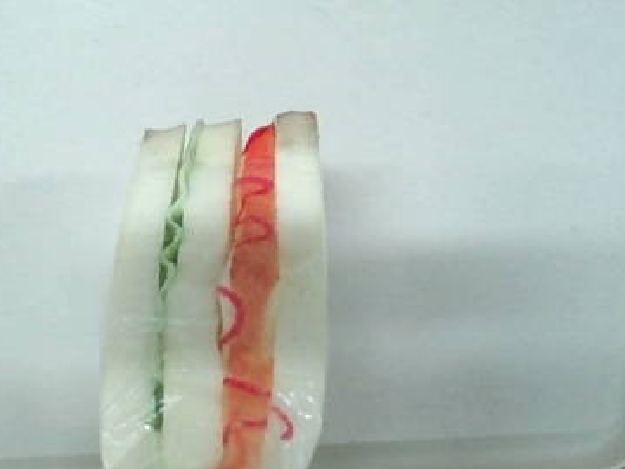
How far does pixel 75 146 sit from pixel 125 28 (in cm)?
4.8

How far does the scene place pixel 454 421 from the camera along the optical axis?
0.990 ft

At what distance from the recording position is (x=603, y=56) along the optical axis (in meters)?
0.283

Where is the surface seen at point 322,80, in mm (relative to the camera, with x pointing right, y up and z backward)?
(3, 59, -271)

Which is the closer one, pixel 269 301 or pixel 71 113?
pixel 269 301

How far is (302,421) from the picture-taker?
0.124m

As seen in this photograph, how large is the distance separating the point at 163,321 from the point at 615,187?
22.5 cm

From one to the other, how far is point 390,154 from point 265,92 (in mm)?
56

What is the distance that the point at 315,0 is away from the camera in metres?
0.266

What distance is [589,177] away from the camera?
0.291 meters

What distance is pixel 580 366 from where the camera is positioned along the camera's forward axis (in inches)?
12.01

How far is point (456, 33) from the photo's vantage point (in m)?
0.275

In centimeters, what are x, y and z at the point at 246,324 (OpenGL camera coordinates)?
(-1.3, -1.8, -13.3)

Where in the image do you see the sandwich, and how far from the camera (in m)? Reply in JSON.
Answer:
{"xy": [217, 355], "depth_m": 0.129}

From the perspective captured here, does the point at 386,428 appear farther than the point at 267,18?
Yes

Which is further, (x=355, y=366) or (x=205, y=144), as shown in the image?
(x=355, y=366)

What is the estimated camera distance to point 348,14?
268mm
